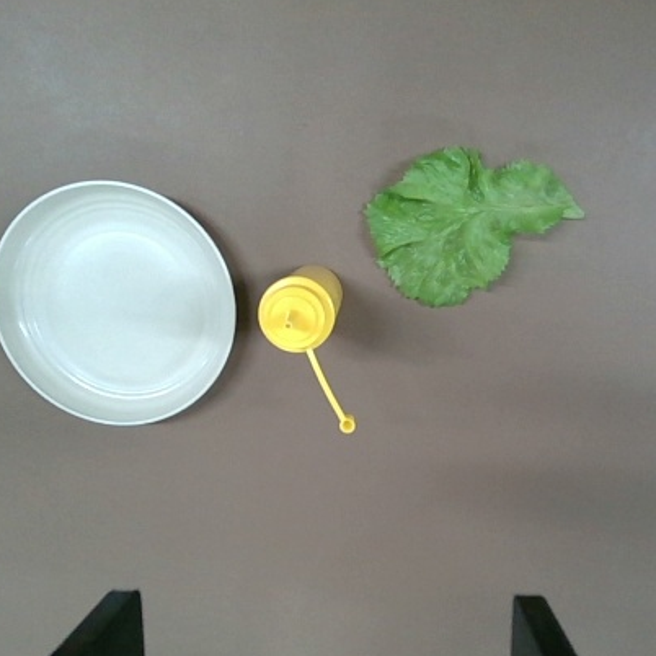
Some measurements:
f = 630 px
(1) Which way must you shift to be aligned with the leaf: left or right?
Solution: right
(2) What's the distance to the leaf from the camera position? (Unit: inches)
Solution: 20.0
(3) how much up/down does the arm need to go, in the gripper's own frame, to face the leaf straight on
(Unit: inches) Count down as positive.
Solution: -5.7
